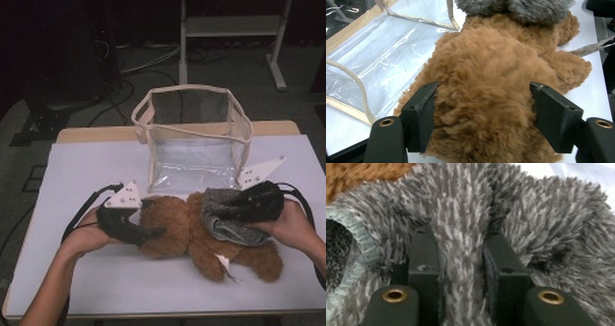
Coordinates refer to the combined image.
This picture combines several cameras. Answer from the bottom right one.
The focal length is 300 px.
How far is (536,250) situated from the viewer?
10.0 cm

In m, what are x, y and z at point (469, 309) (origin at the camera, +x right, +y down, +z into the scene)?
(0.000, 0.016, 0.076)

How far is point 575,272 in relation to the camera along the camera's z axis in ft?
0.337

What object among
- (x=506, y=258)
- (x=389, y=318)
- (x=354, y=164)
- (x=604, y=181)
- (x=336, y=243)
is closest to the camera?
(x=389, y=318)

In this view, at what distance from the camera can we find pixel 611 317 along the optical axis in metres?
0.093

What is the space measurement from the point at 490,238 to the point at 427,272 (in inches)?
1.14

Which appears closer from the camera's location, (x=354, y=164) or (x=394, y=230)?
(x=394, y=230)

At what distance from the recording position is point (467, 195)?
0.323 feet

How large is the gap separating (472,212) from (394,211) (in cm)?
2.6

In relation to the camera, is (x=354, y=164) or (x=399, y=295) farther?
(x=354, y=164)

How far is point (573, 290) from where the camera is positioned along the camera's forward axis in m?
0.100

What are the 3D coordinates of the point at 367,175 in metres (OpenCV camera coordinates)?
(-0.060, -0.040, 0.164)

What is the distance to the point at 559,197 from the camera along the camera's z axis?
0.106m

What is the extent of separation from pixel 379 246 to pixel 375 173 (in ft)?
0.298

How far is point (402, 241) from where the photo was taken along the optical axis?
0.094m

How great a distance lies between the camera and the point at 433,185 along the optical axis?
0.358 ft
